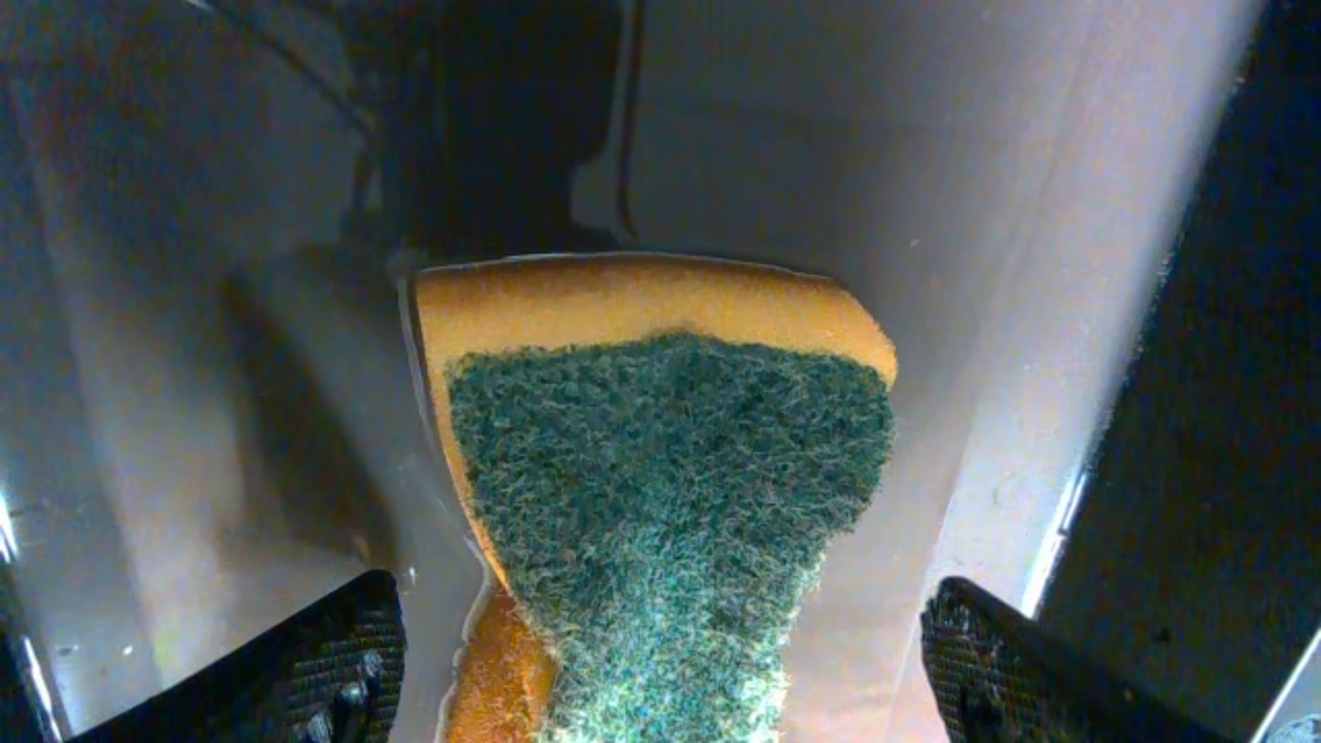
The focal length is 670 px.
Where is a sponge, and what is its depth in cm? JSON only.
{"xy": [657, 384], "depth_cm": 7.6}
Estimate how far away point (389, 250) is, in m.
0.082
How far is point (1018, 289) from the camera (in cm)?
10.9
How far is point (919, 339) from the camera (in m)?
0.108
